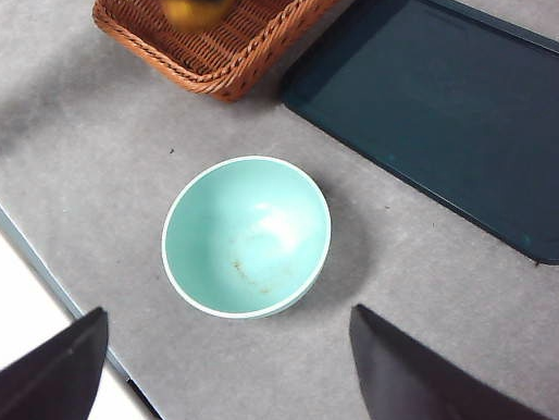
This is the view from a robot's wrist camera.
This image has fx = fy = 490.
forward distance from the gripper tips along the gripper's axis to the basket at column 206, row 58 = 15.7 inches
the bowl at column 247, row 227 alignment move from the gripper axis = 0.6 inches right, 3.5 inches down
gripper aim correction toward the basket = 0.9 inches left, 1.2 inches up
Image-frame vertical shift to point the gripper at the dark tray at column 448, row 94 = up
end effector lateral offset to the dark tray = 7.0 inches right
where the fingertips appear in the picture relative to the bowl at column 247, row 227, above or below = below
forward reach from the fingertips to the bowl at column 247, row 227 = 10.1 inches
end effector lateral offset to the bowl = 0.6 inches right
